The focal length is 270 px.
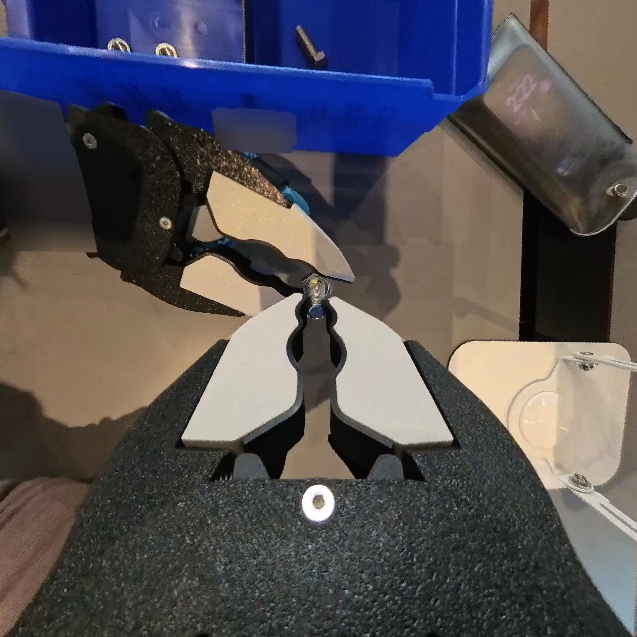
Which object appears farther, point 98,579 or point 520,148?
point 520,148

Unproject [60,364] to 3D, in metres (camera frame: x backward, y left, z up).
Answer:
(-0.233, 0.225, -0.040)

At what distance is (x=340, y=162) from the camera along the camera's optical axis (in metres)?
0.251

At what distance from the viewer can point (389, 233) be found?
0.863ft

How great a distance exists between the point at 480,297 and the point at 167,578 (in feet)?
1.033

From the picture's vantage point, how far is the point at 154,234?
139 millimetres

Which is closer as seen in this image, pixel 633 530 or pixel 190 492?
pixel 190 492

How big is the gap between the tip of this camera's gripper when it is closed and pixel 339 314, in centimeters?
3.6

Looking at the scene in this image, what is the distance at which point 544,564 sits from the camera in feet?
0.144

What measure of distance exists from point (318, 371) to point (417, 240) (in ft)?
0.538

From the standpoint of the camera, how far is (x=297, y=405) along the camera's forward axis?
7.1cm

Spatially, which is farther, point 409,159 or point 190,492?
point 409,159

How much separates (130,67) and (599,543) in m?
0.626

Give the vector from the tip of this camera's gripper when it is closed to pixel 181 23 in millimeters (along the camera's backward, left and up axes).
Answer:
(-80, 113, 236)

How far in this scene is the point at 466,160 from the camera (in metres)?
0.267

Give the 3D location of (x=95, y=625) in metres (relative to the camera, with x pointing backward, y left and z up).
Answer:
(-0.036, 0.030, -0.042)

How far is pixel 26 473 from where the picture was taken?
0.235 meters

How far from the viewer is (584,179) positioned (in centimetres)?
26.7

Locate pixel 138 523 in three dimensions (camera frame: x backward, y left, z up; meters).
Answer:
(-0.048, 0.033, -0.037)

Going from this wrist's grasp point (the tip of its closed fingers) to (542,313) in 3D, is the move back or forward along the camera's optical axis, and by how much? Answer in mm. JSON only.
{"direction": "forward", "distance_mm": 149}

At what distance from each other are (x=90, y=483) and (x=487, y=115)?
0.502m

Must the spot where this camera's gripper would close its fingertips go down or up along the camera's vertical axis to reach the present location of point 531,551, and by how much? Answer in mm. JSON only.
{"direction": "down", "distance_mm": 49}

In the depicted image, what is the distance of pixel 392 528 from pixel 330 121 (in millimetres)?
233

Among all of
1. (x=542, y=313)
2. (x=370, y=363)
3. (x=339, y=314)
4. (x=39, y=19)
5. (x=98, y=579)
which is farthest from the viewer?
(x=542, y=313)

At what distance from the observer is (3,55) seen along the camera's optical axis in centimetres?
13.3

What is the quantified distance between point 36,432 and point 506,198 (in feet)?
1.626

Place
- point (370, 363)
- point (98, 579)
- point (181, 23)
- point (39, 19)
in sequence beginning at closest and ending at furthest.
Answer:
point (98, 579)
point (370, 363)
point (39, 19)
point (181, 23)
